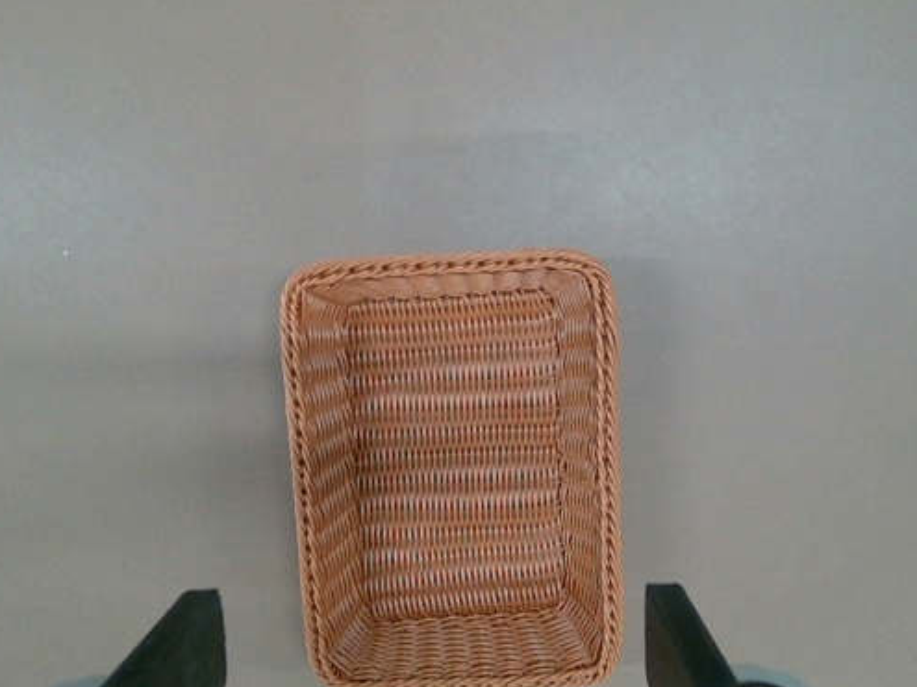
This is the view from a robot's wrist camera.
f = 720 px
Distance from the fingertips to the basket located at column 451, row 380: 42 centimetres.
